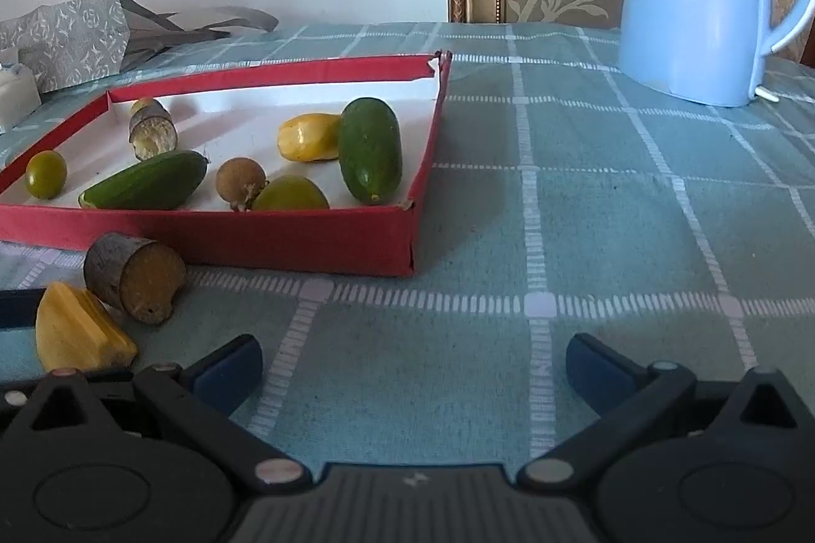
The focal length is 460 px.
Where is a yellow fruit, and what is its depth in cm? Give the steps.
Location: (309, 137)
Opposite edges: (309, 113), (309, 161)
Apparent size = 161 - 113 = 48 px
Actual size: about 2.8 cm
Depth = focal length * actual size / apparent size = 460 * 2.8 / 48 = 26.8 cm
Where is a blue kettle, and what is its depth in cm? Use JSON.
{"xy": [698, 33], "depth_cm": 32.2}
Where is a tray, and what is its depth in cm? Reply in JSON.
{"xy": [226, 114], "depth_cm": 34.2}
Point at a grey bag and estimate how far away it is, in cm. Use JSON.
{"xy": [75, 42], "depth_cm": 48.1}
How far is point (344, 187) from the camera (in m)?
0.245
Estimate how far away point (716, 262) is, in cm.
18.5
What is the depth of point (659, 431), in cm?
6.6
